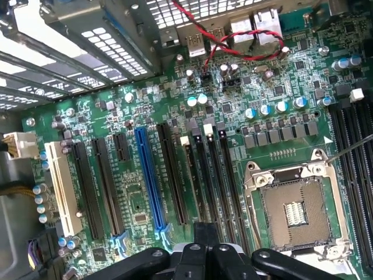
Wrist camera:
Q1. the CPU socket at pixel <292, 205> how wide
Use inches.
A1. About 1.9 in.

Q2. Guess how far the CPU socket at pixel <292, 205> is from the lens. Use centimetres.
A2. About 19.6 cm.

